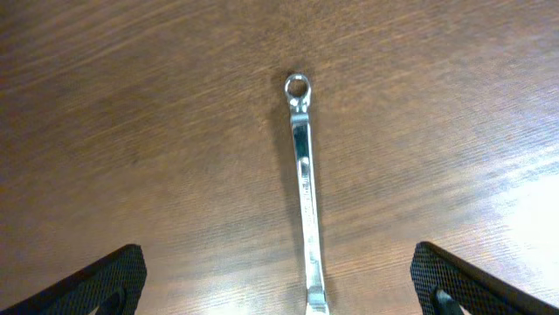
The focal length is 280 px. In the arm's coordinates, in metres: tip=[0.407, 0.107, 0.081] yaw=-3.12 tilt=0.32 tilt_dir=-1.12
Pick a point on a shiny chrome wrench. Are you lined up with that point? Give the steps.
Shiny chrome wrench: pixel (300, 103)
Where the gripper would land: (296, 191)
Offset right in the image ≈ 0.001 m
Offset up in the image ≈ 0.054 m
Image right, in the arm's axes = (cos(yaw), sin(yaw)) = (cos(-3.12), sin(-3.12)) = (-1.000, -0.022)
Image up, in the arm's axes = (-sin(yaw), cos(yaw)) = (0.022, -1.000)
Move = offset right × image right + offset up × image up = 0.001 × (-1.000, -0.022) + 0.054 × (0.022, -1.000) = (0.000, -0.054) m
Target = tip + move = (0.407, 0.107) + (0.000, -0.054) = (0.407, 0.053) m
Length of the move = √(0.000² + (-0.054)²) = 0.054 m
Lined up (within 0.02 m)? 0.054 ≥ 0.02, so no
